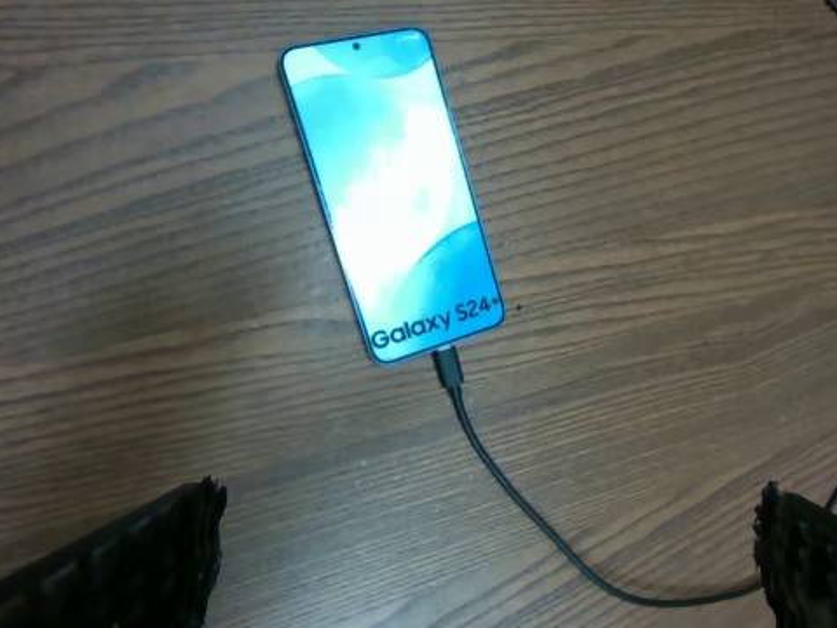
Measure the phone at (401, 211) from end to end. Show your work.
Physical span ≈ 15.6 cm
Opposite edges: (350, 38), (441, 345)
Span in pixels = sqrt((441 - 350)^2 + (345 - 38)^2) = 320 px
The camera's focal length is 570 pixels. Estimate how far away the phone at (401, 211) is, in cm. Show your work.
Depth = focal length * physical span / span in pixels = 570 * 15.6 / 320 = 27.8 cm
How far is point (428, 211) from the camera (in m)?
0.288
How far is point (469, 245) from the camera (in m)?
0.297
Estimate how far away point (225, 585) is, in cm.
27.3
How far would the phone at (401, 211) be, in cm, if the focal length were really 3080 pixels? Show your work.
Depth = focal length * physical span / span in pixels = 3080 * 15.6 / 320 = 150.2 cm
